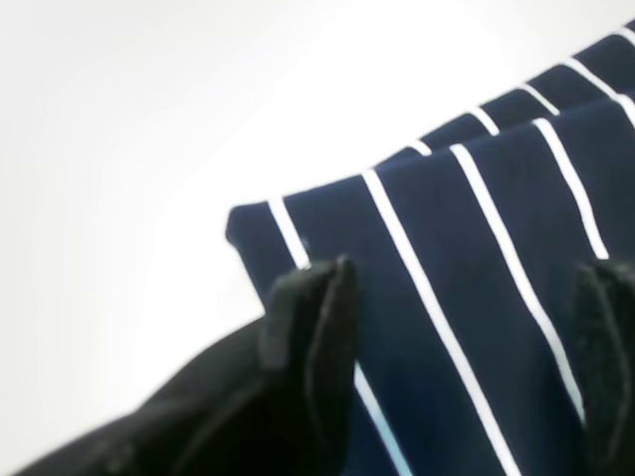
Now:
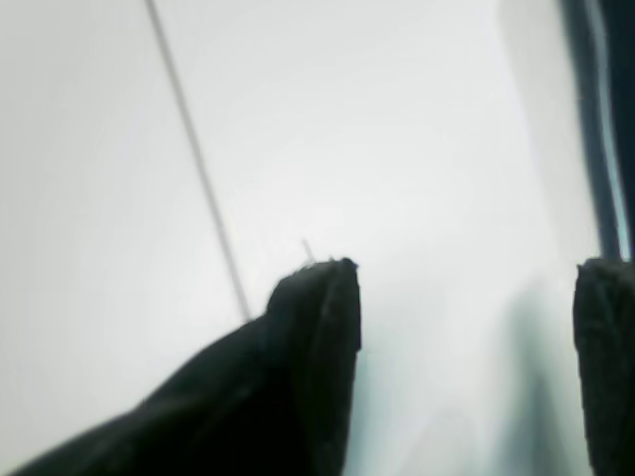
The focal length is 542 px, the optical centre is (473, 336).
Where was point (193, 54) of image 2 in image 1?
out of view
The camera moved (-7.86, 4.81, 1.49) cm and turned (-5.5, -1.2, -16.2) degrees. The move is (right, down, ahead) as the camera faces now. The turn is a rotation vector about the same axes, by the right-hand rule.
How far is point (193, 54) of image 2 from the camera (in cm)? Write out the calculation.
Match in image 1: out of view, so can't triangulate
Depth ≈ 14.3 cm
